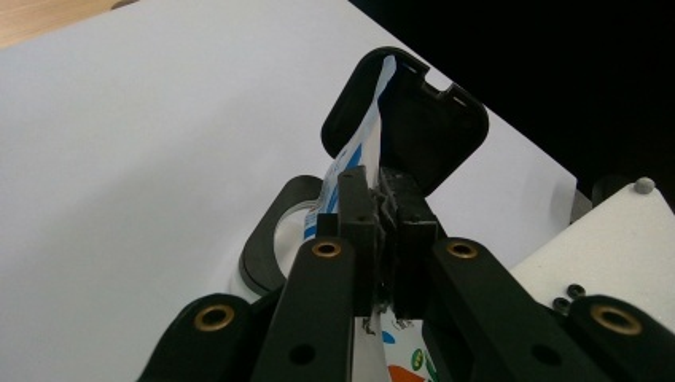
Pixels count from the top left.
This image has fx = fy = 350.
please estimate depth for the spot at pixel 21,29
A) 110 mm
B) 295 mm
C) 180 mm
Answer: B
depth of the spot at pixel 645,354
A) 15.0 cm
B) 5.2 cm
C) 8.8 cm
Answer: B
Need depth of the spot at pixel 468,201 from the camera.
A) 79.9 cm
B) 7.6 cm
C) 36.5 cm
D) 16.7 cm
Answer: C
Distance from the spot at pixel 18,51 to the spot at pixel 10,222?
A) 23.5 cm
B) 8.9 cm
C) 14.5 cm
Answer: C
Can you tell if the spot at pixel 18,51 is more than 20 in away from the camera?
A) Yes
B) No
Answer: B
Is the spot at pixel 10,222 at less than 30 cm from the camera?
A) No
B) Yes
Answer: B
